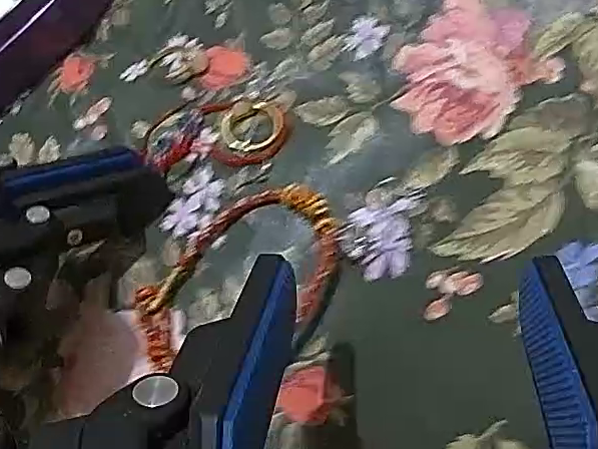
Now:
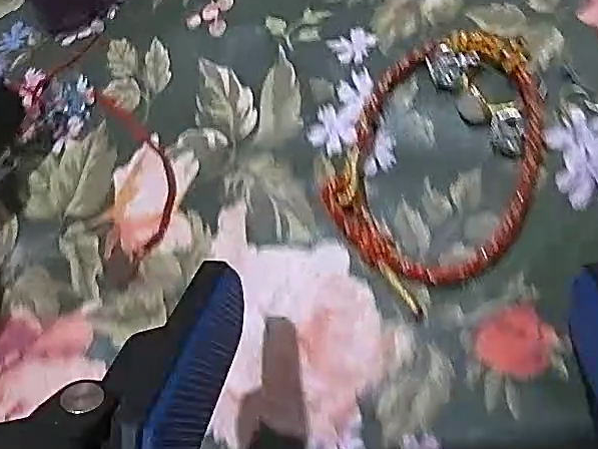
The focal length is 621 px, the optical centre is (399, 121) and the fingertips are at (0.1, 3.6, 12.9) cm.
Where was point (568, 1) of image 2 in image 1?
[387, 92]
